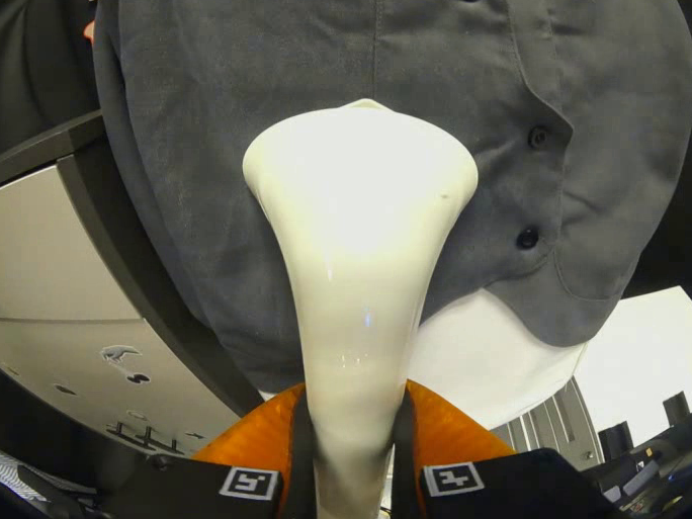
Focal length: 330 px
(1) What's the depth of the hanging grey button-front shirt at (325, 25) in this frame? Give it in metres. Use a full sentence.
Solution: The distance between the camera and the hanging grey button-front shirt at (325, 25) comes out to 0.123 m.
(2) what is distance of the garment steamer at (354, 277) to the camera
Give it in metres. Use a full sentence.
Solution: From the viewpoint of this photo, the garment steamer at (354, 277) is 0.121 m away.
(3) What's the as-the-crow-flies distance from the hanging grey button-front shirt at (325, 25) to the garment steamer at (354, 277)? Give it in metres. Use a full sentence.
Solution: The segment joining the hanging grey button-front shirt at (325, 25) and the garment steamer at (354, 277) has a length of 0.139 m.
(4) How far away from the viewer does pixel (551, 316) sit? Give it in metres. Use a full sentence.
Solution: Measured from the camera, pixel (551, 316) is 0.239 m away.
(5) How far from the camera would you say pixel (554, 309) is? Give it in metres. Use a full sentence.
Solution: In camera coordinates, pixel (554, 309) has a depth of 0.234 m.
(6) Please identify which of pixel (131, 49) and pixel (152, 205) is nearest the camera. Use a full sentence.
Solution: Out of pixel (131, 49) and pixel (152, 205), closest to the camera is pixel (131, 49).
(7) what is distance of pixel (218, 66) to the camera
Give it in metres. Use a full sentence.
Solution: Pixel (218, 66) has a depth from the camera of 0.128 m.
